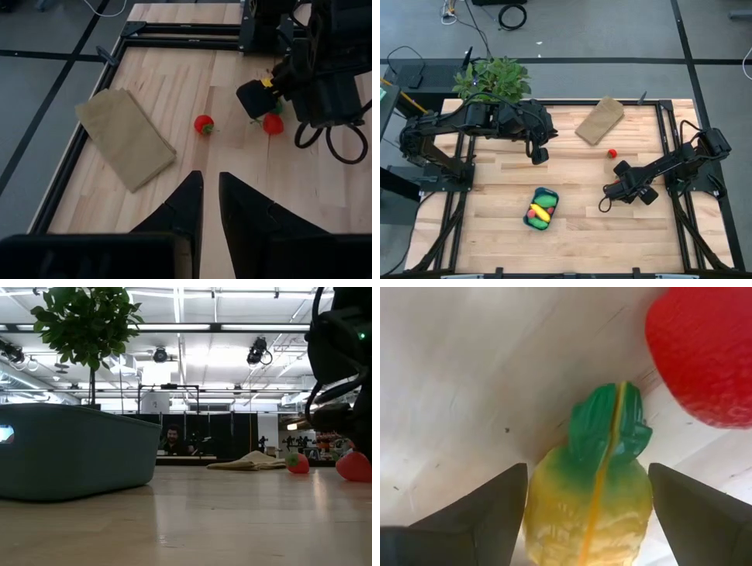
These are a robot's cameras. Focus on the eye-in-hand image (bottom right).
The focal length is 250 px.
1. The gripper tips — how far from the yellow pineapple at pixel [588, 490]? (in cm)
About 2.2 centimeters from the yellow pineapple at pixel [588, 490].
